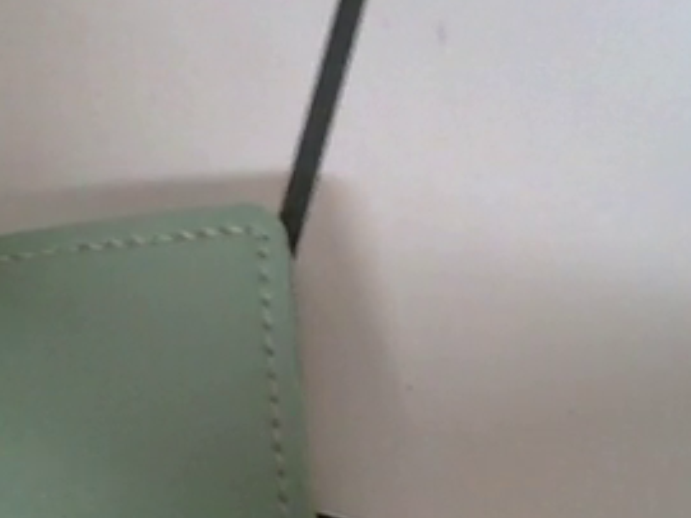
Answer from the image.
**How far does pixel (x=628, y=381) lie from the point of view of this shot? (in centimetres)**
13.6 centimetres.

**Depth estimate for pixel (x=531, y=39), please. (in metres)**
0.147 metres.

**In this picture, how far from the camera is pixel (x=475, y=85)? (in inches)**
5.7 inches.

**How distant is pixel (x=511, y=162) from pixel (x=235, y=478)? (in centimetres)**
6.2 centimetres.

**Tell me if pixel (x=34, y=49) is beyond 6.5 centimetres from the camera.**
Yes.

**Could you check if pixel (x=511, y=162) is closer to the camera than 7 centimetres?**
No.

